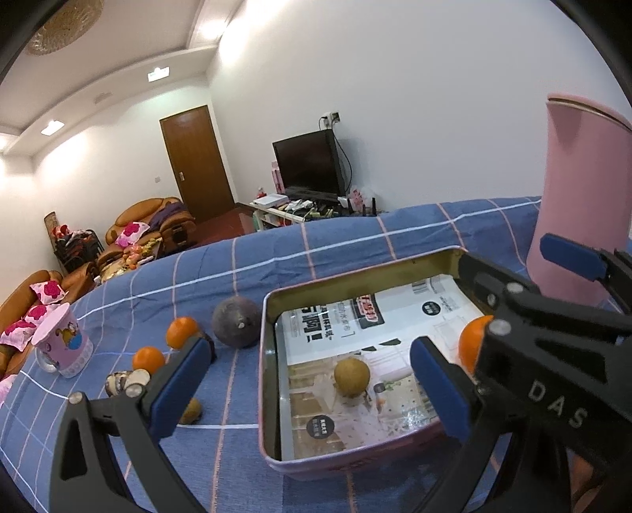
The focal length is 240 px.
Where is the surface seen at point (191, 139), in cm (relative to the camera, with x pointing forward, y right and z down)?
(337.3, -201.0, -224.7)

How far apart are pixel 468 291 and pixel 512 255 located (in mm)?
107

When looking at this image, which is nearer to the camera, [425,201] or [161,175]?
[425,201]

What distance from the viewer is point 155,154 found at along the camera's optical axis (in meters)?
3.125

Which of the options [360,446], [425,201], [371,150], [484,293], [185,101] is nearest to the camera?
[484,293]

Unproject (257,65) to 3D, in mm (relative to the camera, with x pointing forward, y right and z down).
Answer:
(1735, -513, -2045)

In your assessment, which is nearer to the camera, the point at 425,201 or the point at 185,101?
the point at 425,201

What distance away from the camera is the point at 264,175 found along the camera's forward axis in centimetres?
271.7

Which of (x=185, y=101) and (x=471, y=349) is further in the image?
(x=185, y=101)

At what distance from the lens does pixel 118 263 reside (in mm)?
1679

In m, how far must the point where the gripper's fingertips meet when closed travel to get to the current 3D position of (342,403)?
0.070

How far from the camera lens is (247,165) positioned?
3083mm

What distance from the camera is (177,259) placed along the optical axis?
0.301 m

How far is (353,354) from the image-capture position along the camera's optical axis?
19.1 cm

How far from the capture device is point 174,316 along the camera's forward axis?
10.50 inches

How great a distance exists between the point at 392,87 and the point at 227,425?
54.32 inches

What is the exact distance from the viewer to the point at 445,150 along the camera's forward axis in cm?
87.7

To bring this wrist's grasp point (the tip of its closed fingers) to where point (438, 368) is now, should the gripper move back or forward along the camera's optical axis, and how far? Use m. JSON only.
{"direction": "back", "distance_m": 0.051}

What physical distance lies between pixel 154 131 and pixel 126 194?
1.169 metres

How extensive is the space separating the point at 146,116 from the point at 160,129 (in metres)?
0.396

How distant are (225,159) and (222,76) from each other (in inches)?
61.78

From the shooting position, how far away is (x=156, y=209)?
312.9cm

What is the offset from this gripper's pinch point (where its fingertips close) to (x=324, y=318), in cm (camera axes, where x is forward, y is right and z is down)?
(9.5, 1.6, 1.1)

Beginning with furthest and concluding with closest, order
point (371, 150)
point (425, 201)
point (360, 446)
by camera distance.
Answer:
point (371, 150)
point (425, 201)
point (360, 446)

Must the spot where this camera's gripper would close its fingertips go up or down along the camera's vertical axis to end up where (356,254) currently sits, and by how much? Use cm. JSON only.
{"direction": "up", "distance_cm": 5.2}

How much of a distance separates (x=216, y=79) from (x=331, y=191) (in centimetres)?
315.9

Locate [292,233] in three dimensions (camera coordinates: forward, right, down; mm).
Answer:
(284, -20, -43)
